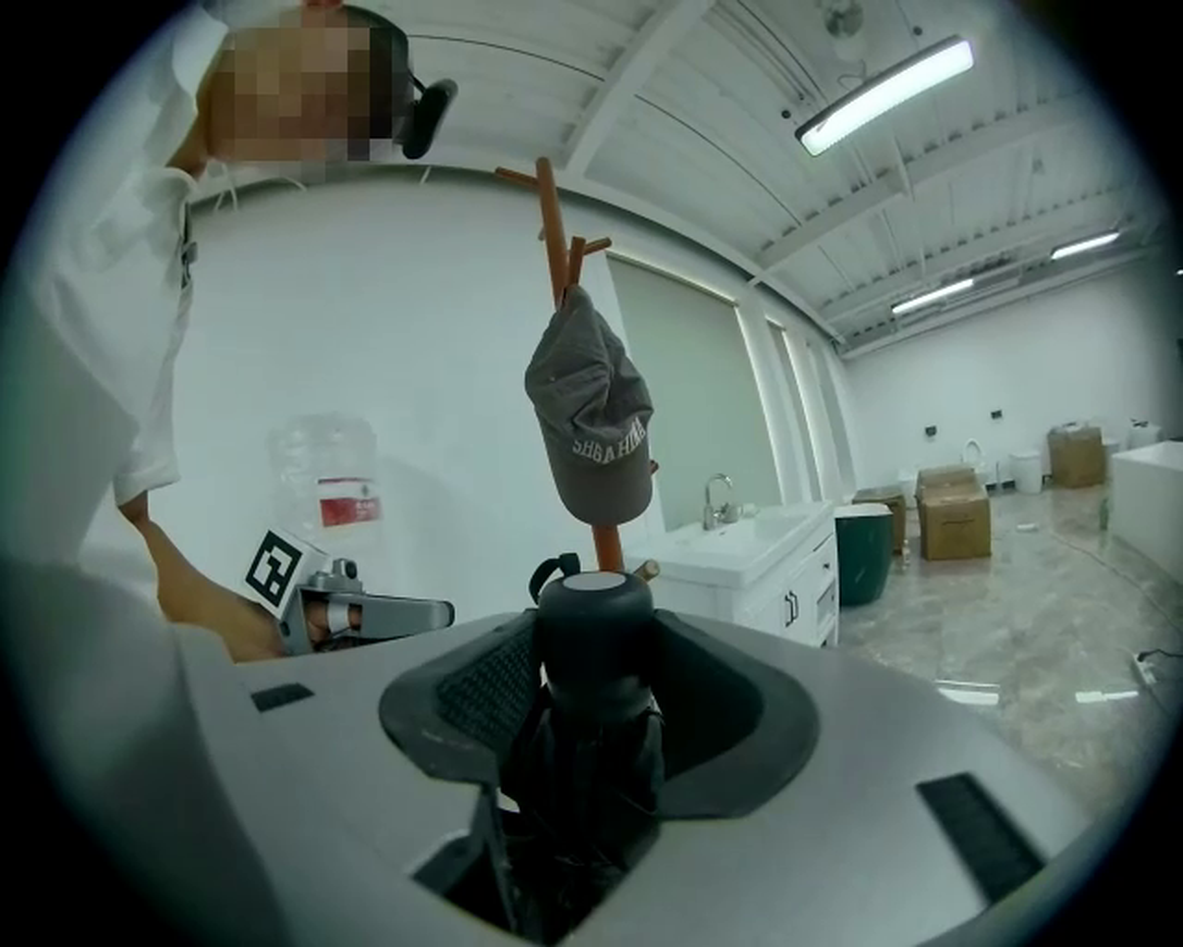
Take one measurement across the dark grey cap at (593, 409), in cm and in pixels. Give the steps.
Physical size ≈ 24.8 cm
Edges: (562, 308), (627, 520)
Apparent size = sqrt((627 - 562)^2 + (520 - 308)^2) = 222 px
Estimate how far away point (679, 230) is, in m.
1.531
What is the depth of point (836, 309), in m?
2.664
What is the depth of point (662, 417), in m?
1.461
